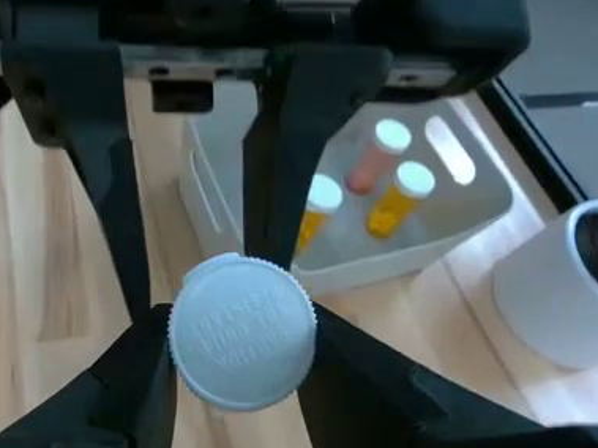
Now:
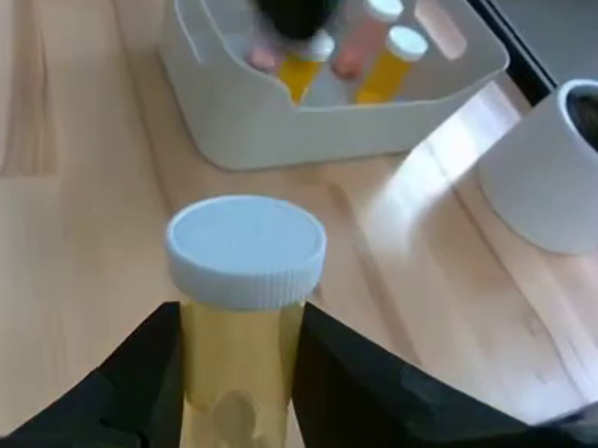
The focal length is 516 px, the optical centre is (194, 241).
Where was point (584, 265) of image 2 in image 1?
[595, 379]
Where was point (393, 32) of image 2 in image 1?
[400, 169]
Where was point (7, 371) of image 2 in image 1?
out of view
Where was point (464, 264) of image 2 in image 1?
[477, 389]
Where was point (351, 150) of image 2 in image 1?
[363, 280]
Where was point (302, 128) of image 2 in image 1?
[313, 280]
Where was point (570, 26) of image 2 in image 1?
out of view
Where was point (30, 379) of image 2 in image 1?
out of view
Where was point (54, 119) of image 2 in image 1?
[85, 272]
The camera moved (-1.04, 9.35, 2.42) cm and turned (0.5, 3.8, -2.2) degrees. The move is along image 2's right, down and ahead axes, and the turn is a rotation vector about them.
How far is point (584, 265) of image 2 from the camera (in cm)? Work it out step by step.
Same point in image 1: (595, 379)
Lens distortion: too large to triangulate
Depth by eye ~ 35.2 cm
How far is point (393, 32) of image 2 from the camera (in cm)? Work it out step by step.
Same point in image 1: (400, 169)
Lens distortion: small
Without the rotation = (400, 169) rotated by (-0.5, -3.8, 2.2) degrees = (364, 182)
Disparity in y = 182 - 32 = 150 px
Pixels from centre = 182 - 241 = -59 px
Depth = (focal length * move down - pixels from centre * move ahead) / disparity = (516 * 9.35 - (-59) * 2.42) / 150 = (4824.6 - (-142.78)) / 150 = 4967.38 / 150 = 33.1 cm
